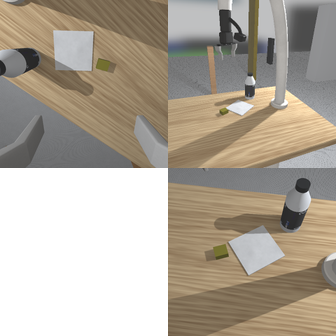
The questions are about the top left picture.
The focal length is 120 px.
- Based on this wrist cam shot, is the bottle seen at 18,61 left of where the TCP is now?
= Yep
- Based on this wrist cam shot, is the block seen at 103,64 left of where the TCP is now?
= Nope
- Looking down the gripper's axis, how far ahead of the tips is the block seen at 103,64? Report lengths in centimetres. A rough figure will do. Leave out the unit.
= 24
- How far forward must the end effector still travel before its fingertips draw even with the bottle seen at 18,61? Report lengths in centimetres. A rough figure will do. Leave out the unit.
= 15
